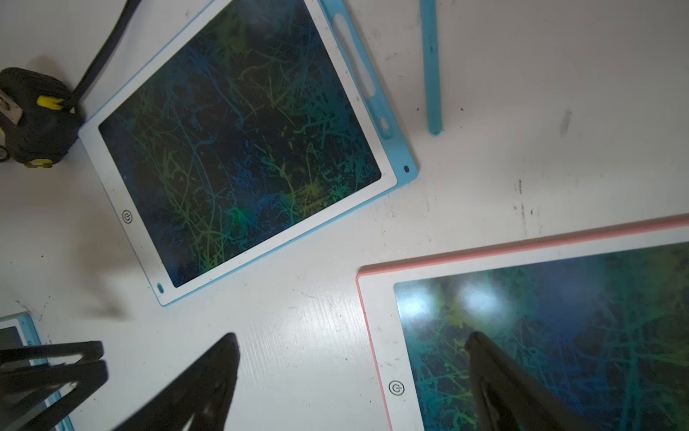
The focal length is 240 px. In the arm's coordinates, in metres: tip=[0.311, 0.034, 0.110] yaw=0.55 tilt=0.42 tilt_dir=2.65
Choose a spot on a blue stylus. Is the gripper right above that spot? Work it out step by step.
Blue stylus: pixel (429, 20)
Going straight down, the gripper lands at: (374, 269)
Error right in the picture ≈ 0.033 m
Error up in the picture ≈ 0.161 m
Picture right, in the arm's axes = (cos(yaw), sin(yaw)) = (cos(0.55), sin(0.55)) = (0.853, 0.523)
Picture up, in the arm's axes = (-sin(yaw), cos(yaw)) = (-0.523, 0.853)
Move = error right × picture right + error up × picture up = 0.033 × (0.853, 0.523) + 0.161 × (-0.523, 0.853) = (-0.056, 0.155) m
New position = tip + move = (0.311, 0.034) + (-0.056, 0.155) = (0.255, 0.189) m
Distance to move = √((-0.056)² + 0.155²) = 0.165 m
Lined up (within 0.02 m)? 0.165 ≥ 0.02, so no
